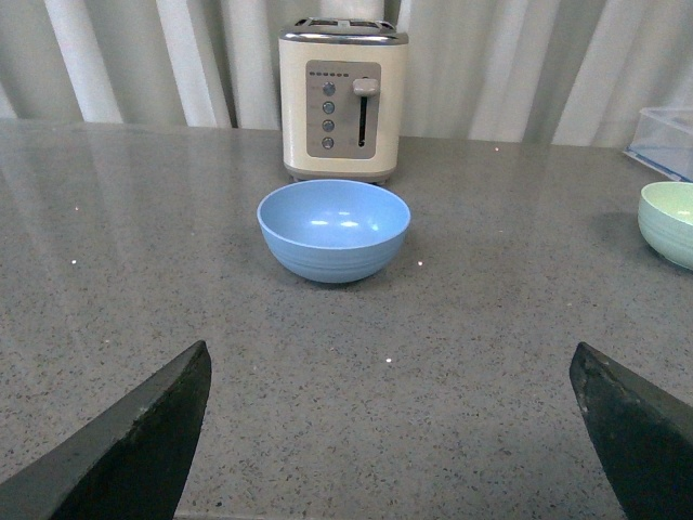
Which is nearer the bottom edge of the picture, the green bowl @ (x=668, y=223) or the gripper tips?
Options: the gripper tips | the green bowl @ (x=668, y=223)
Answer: the gripper tips
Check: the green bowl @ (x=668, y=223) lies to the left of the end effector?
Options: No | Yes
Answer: No
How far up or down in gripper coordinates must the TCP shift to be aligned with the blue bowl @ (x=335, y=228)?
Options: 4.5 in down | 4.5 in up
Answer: 4.5 in down
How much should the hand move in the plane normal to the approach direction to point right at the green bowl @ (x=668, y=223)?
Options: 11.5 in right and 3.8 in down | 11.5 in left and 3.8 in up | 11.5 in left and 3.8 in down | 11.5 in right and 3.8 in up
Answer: 11.5 in right and 3.8 in down
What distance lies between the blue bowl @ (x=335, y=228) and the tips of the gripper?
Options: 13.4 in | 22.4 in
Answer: 13.4 in
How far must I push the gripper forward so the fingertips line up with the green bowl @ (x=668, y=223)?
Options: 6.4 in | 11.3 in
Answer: 11.3 in
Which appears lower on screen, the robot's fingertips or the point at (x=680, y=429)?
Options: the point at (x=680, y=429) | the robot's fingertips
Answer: the point at (x=680, y=429)
